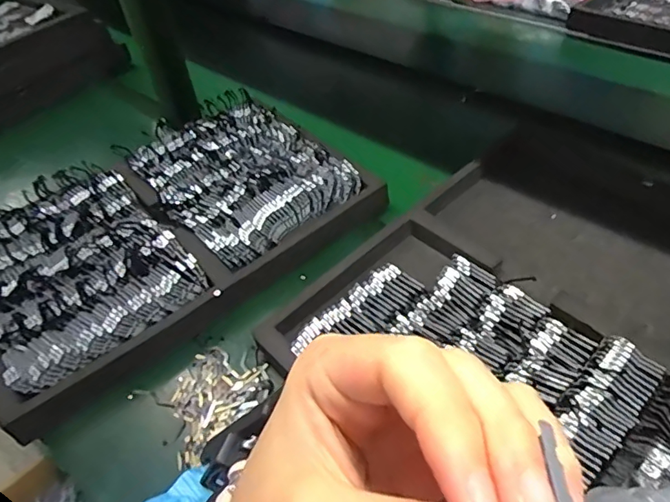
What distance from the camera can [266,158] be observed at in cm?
61.7

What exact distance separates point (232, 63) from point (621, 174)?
0.845m

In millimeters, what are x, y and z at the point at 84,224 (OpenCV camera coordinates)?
(-281, -29, 567)

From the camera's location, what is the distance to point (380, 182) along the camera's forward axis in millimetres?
572

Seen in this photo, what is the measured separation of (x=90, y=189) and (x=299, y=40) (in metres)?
0.624

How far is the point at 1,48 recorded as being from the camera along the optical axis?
80.6 cm

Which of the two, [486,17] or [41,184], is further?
[486,17]

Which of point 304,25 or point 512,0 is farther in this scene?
point 304,25

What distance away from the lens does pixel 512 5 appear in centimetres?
100.8

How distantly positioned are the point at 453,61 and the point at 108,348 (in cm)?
101.6

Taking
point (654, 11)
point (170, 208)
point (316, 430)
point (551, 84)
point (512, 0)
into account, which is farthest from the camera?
point (551, 84)

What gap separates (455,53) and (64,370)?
104.6 cm

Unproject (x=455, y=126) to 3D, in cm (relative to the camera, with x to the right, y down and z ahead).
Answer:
(26.8, -27.7, 107.2)

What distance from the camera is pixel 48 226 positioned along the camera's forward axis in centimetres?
57.7

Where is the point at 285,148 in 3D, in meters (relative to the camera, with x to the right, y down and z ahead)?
(-0.062, -0.133, 0.634)

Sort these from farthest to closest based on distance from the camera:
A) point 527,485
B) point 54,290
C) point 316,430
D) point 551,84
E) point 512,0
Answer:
point 551,84 > point 512,0 > point 54,290 > point 316,430 > point 527,485

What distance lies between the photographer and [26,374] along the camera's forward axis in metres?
0.446

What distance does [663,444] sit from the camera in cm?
33.0

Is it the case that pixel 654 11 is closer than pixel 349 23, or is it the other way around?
pixel 654 11

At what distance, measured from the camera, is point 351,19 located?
1.335 meters

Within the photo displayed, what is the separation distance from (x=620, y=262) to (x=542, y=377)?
0.184 m

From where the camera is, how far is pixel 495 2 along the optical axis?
3.379 ft

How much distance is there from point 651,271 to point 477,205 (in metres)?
0.191
